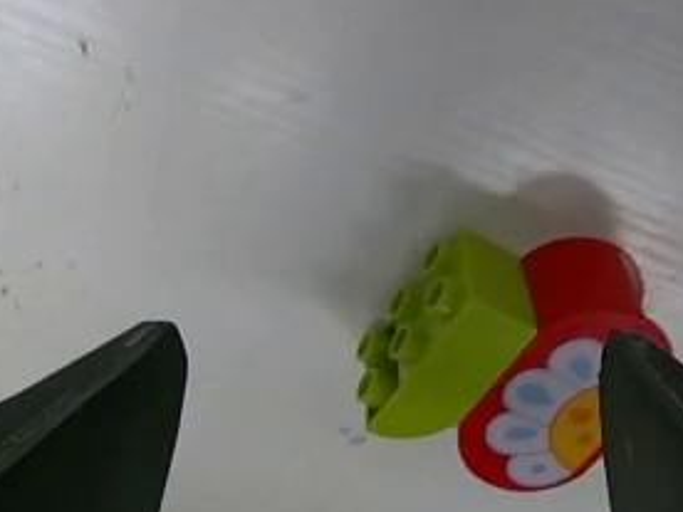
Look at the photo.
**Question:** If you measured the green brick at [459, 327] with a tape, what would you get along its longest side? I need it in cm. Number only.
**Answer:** 5.5

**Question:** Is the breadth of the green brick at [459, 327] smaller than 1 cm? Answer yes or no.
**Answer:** no

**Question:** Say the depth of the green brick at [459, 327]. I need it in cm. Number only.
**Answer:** 22.5

